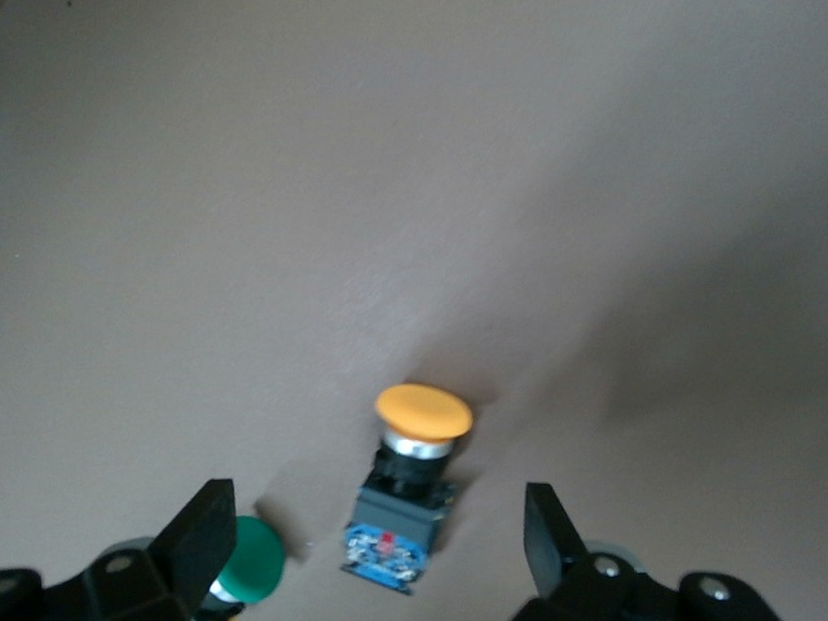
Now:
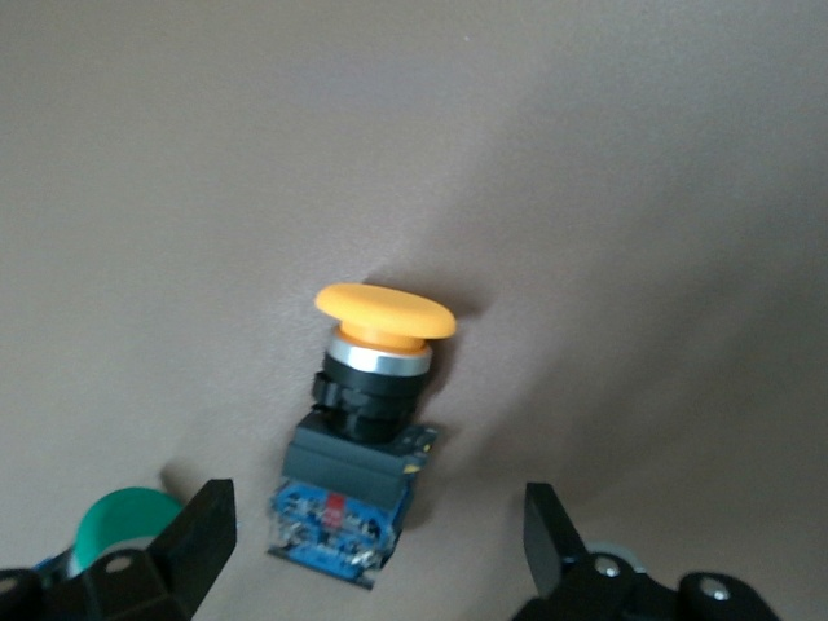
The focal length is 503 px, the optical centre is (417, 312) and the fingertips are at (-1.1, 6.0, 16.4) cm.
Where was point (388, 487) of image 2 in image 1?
[422, 529]
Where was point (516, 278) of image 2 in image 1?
[519, 375]
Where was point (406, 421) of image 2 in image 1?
[436, 482]
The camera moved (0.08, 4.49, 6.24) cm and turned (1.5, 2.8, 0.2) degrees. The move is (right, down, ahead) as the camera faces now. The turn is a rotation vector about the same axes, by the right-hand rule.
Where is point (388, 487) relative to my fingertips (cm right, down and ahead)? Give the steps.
Match in image 1: (422, 529)
Lens distortion: small
Without the rotation = (422, 529) rotated by (-1.5, -2.8, -0.2) degrees = (398, 545)
Parallax in y = 545 - 487 = 58 px
Pixels from centre = 545 - 312 = 233 px
Depth = (focal length * move down - pixels from centre * move ahead) / parallax = (503 * 4.49 - 233 * 6.24) / 58 = (2258.47 - 1453.92) / 58 = 804.55 / 58 = 13.9 cm
Right of the camera = (x - centre x) * depth / focal length = (388 - 417) * 13.9 / 503 = -0.8 cm
Down from the camera = (y - centre y) * depth / focal length = (487 - 312) * 13.9 / 503 = 4.8 cm
From the fingertips = (right, down, depth) - fingertips = (-0.8, 4.8, 13.9) - (-1.1, 6.0, 16.4) = (0.3, -1.2, -2.5) cm
Is that point where the fingertips would close? maybe
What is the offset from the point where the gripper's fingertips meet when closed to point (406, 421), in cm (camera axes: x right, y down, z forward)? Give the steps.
Match in image 1: (436, 482)
Lens distortion: small
Without the rotation = (436, 482) rotated by (-1.5, -2.8, -0.2) degrees = (412, 497)
Parallax in y = 497 - 421 = 76 px
Pixels from centre = 497 - 312 = 185 px
Depth = (focal length * move down - pixels from centre * move ahead) / parallax = (503 * 4.49 - 185 * 6.24) / 76 = (2258.47 - 1154.4) / 76 = 1104.07 / 76 = 14.5 cm
Right of the camera = (x - centre x) * depth / focal length = (406 - 417) * 14.5 / 503 = -0.3 cm
Down from the camera = (y - centre y) * depth / focal length = (421 - 312) * 14.5 / 503 = 3.1 cm
From the fingertips = (right, down, depth) - fingertips = (-0.3, 3.1, 14.5) - (-1.1, 6.0, 16.4) = (0.8, -2.9, -1.9) cm
Is that point where the fingertips would close? no
